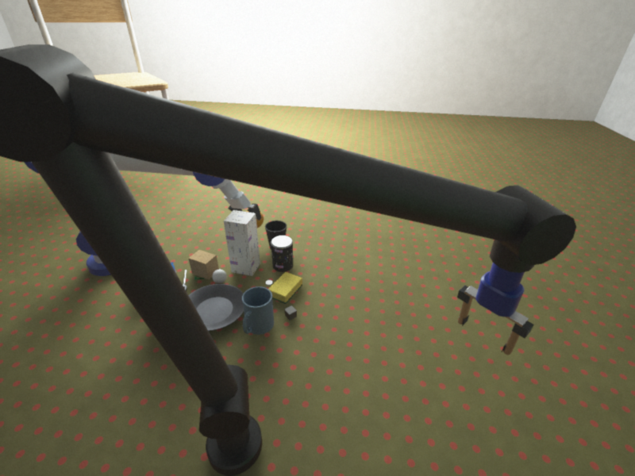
1. Camera distance of the mug at (257,314) in millimetres? A rough figure will do.
926
2. camera to the can at (282,254) distance pls
(Unit: millimetres) A rough figure will do.
1154
3. What is the distance between the camera and the sponge at (286,287) in millimetres? A rough figure will do.
1089
4. How much distance separates the camera from the box at (203,264) in millimetres? A rough figure will do.
1130
5. For the spot at pixel (591,312) and the spot at pixel (185,239), whose distance to the camera is larger?
spot at pixel (185,239)
